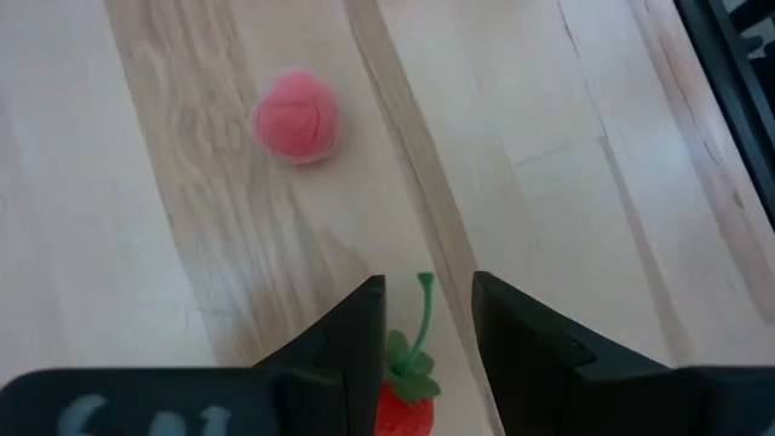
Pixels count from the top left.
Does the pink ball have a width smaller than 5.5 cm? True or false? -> True
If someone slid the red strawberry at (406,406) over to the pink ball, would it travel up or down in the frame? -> Up
